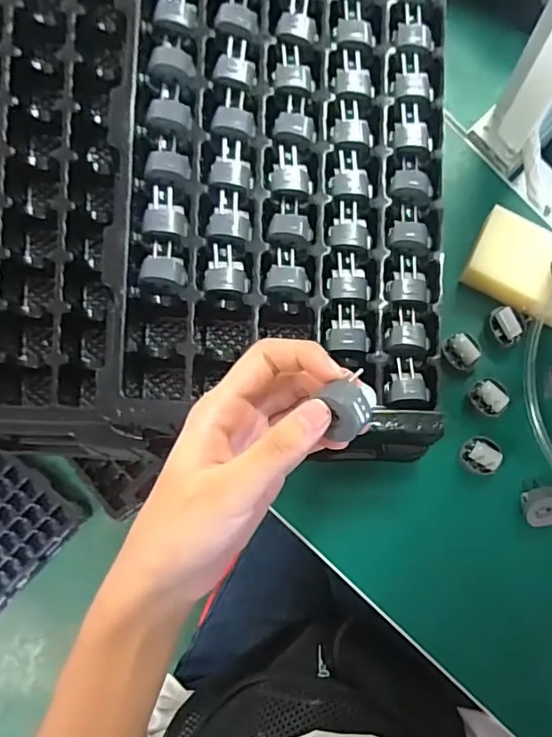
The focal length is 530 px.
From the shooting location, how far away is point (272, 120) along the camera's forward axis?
14.41 inches

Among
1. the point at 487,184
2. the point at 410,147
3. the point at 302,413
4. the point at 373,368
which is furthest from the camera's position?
the point at 487,184

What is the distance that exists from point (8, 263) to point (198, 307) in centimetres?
12.9

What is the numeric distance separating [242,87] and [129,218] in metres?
0.109

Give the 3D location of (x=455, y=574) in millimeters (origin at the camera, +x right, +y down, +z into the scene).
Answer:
(129, 147, 343)

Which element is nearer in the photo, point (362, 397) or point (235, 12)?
point (362, 397)

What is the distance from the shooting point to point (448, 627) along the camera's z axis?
334mm

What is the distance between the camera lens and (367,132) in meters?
0.364

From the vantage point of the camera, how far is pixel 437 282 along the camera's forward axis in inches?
13.24

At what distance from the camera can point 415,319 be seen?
33.3 centimetres

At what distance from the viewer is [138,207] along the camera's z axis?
0.356 metres

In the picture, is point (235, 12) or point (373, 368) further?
point (235, 12)

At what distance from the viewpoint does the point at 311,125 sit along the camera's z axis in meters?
0.367

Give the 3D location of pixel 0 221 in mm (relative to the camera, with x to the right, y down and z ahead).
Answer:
(-163, -83, 385)

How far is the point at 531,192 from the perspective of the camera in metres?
0.413

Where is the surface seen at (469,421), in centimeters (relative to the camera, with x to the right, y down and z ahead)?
(14.3, 4.0, 36.7)

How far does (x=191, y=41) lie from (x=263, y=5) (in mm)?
51

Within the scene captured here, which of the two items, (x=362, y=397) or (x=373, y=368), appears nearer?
(x=362, y=397)

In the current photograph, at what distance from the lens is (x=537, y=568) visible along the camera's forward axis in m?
0.340

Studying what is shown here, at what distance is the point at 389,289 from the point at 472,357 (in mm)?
79

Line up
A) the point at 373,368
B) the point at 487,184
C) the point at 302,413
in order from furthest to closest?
the point at 487,184 → the point at 373,368 → the point at 302,413

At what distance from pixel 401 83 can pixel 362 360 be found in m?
0.182

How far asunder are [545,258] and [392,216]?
0.381 ft
